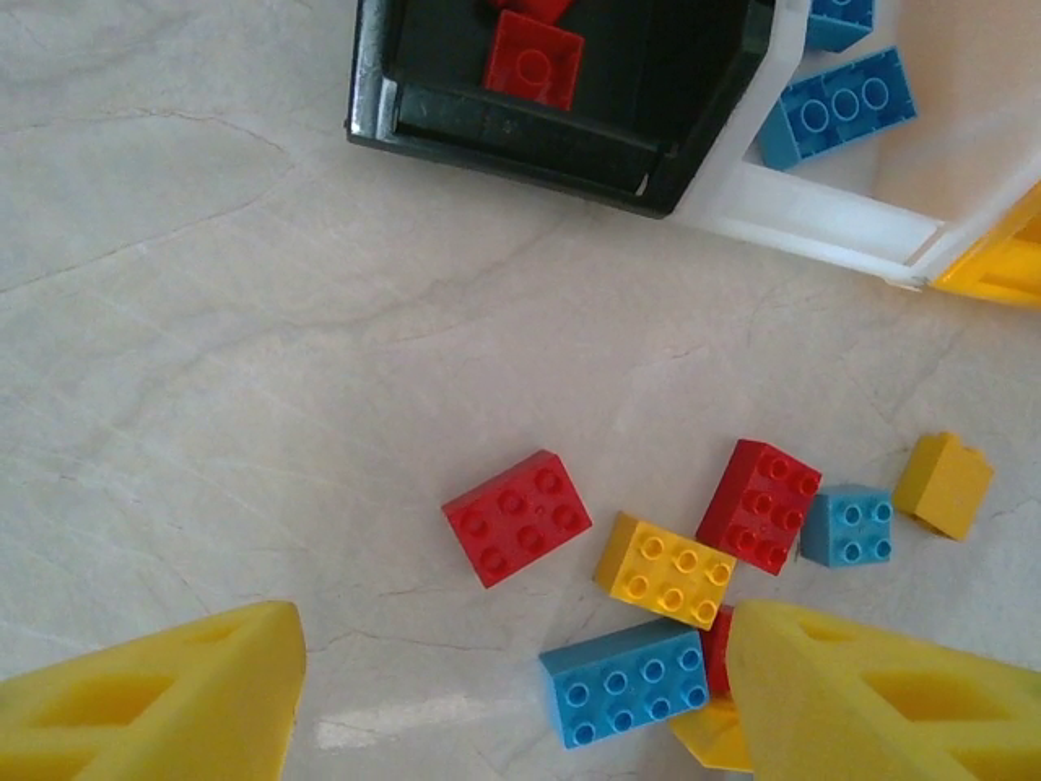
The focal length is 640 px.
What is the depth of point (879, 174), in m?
0.291
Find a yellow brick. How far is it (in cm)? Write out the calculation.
Pixel: (653, 568)
Edges: (606, 549), (722, 596)
Span in pixels = sqrt((722 - 606)**2 + (596 - 549)**2) = 125 px
True span ~ 5.1 cm
Depth = focal length * true span / span in pixels = 640 * 5.1 / 125 = 26.1 cm
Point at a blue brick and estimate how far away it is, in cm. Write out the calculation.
Pixel: (638, 676)
Edges: (551, 702), (701, 659)
Span in pixels = sqrt((701 - 551)**2 + (702 - 659)**2) = 156 px
True span ~ 6.3 cm
Depth = focal length * true span / span in pixels = 640 * 6.3 / 156 = 25.8 cm
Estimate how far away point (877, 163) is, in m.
0.291
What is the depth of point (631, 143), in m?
0.218
